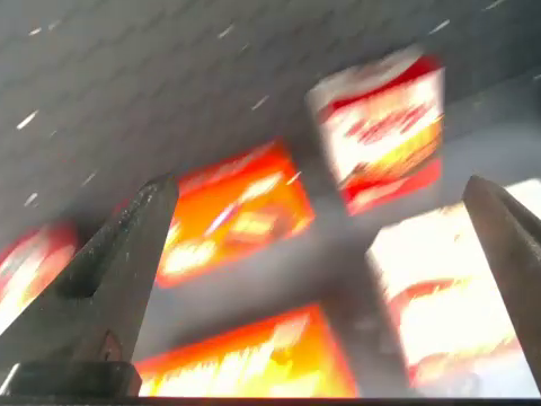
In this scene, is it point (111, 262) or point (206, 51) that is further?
point (206, 51)

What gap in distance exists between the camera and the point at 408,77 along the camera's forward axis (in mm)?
303

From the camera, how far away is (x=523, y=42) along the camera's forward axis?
1.142 ft

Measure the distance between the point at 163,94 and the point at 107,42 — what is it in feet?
0.180

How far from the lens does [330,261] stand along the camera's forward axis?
362 mm

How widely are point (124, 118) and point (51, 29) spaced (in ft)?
0.262

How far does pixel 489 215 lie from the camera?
10.5cm

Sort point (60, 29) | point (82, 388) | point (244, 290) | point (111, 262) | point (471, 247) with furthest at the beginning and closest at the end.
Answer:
point (244, 290) → point (60, 29) → point (471, 247) → point (111, 262) → point (82, 388)

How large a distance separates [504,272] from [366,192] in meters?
0.281

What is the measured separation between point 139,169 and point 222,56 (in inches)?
5.42

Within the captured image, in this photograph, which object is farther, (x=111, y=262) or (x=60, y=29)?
(x=60, y=29)

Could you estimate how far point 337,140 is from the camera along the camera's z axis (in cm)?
32.1

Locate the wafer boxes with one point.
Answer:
(383,129)

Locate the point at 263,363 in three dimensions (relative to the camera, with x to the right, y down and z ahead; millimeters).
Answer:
(-4, 99, 225)

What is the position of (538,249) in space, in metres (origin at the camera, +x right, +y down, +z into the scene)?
(0.064, 0.011, 0.085)

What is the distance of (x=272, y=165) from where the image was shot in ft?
1.206

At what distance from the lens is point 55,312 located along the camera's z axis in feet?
0.242

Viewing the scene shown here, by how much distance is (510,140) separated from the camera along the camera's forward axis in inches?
15.46
